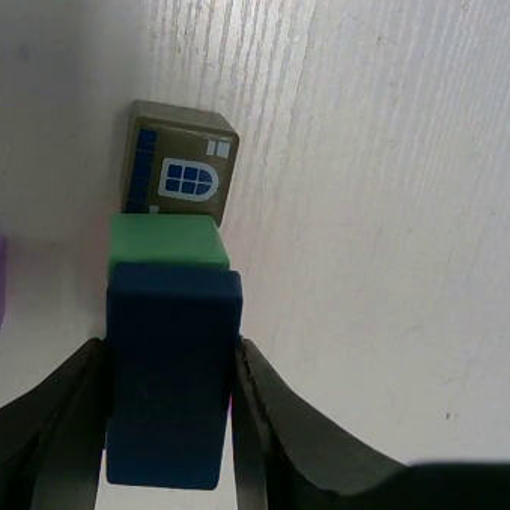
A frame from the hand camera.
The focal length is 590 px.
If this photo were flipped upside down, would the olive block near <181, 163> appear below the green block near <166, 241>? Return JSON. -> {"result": "yes"}
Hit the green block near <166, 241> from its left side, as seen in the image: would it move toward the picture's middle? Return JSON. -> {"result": "yes"}
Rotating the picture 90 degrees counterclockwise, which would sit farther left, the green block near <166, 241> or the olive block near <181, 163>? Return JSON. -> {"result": "the olive block"}
